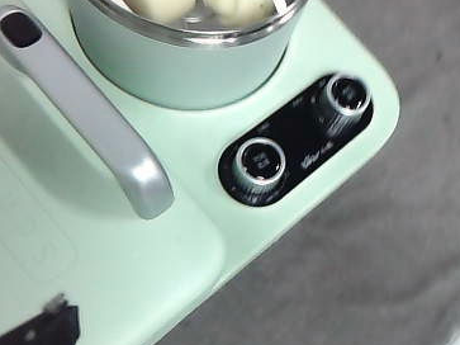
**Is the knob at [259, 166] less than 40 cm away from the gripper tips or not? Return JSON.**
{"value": true}

